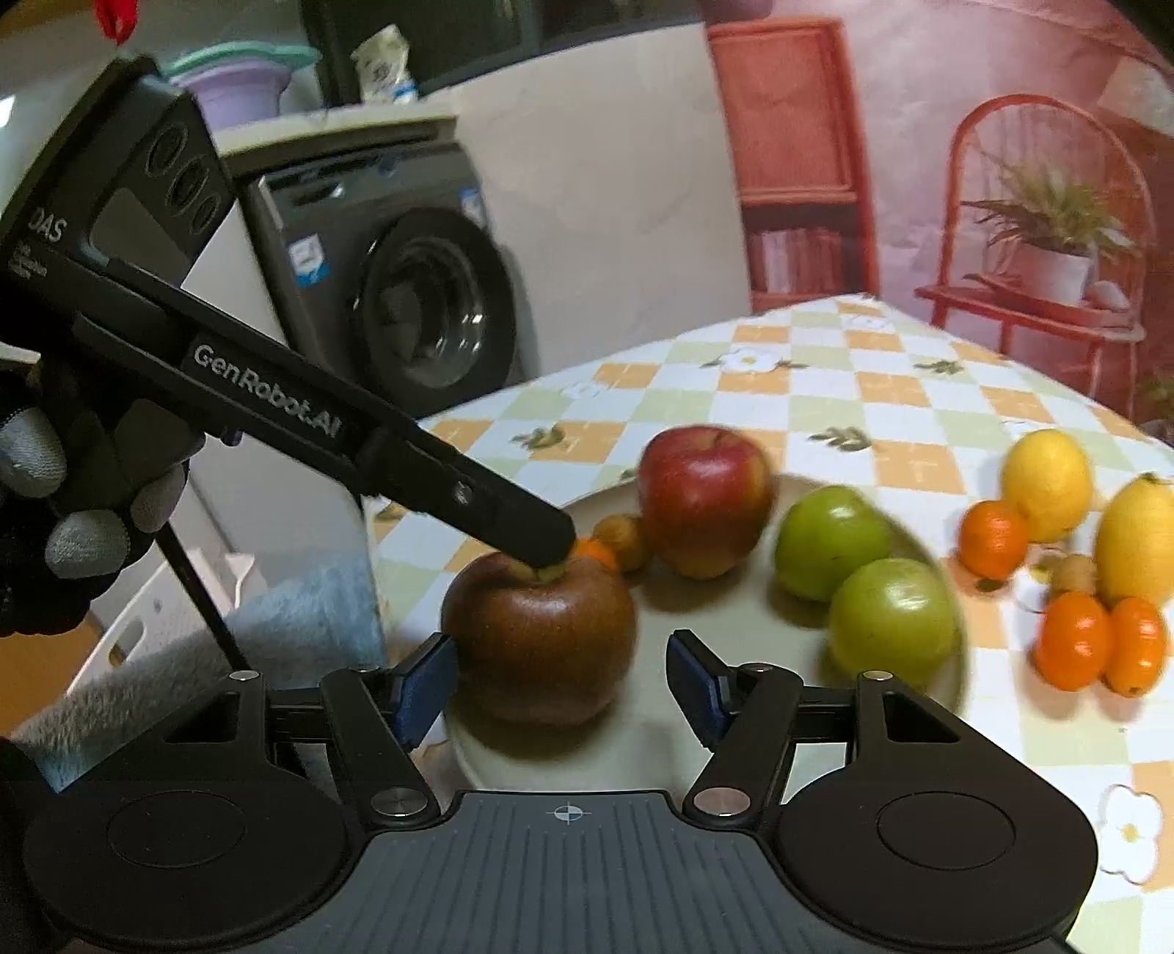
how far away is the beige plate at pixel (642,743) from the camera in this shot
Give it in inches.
Roughly 6.9 in.

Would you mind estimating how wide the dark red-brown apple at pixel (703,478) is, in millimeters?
Looks like 54 mm.

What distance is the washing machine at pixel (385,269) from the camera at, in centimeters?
It's roughly 89.5 cm from the lens.

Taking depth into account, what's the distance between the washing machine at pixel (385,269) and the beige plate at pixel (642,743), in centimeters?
I get 95.8 cm.

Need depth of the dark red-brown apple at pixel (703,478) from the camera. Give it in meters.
0.203 m or so.

